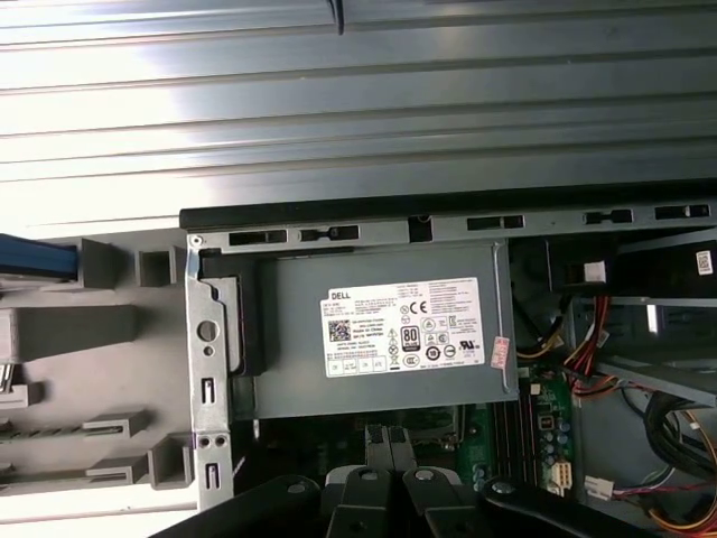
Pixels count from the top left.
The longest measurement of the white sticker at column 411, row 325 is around three inches.
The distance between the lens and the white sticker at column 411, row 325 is eight inches.
